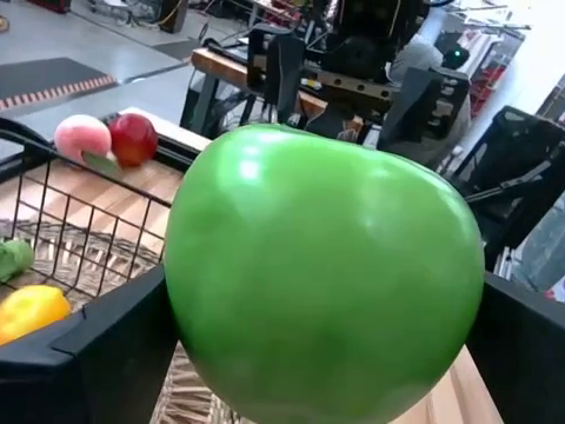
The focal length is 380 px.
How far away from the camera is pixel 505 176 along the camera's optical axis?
2.428 meters

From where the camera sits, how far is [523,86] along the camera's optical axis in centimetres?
435.5

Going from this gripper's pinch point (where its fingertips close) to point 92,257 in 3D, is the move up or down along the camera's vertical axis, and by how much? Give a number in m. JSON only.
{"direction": "down", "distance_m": 0.033}

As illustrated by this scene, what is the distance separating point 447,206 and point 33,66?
3.657 metres

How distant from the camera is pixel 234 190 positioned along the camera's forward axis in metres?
0.077

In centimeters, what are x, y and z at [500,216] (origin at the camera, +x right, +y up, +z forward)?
(37.7, -0.7, 64.6)

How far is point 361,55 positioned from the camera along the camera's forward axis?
31.1 cm

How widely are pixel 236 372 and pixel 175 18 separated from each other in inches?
233.56

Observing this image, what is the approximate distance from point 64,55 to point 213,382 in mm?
4065

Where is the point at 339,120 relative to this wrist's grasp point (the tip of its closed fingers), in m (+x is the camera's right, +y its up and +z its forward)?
(0.039, 0.102, 0.235)

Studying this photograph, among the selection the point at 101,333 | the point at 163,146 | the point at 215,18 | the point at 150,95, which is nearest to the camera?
the point at 101,333

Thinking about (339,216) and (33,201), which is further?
(33,201)

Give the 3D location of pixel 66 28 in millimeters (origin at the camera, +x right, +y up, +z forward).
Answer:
(-2275, 1928, 4043)

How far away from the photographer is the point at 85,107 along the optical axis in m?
2.697

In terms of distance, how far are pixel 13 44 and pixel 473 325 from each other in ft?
13.476

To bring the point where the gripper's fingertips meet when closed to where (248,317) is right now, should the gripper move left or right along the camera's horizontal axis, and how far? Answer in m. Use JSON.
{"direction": "left", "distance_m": 0.019}

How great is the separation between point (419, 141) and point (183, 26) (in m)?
5.902

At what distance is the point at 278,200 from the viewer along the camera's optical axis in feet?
0.242

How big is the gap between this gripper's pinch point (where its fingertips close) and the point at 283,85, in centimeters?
21.2

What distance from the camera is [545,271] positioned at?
2703 millimetres

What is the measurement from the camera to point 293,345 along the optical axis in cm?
7.3

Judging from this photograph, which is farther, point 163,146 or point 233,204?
point 163,146

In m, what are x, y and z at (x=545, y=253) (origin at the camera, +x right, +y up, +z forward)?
(1.949, -0.309, 2.748)

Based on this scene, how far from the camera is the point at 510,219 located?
2.075 ft

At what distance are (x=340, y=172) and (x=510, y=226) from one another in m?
0.674

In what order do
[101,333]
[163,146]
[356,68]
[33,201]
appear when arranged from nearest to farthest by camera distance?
1. [101,333]
2. [356,68]
3. [33,201]
4. [163,146]
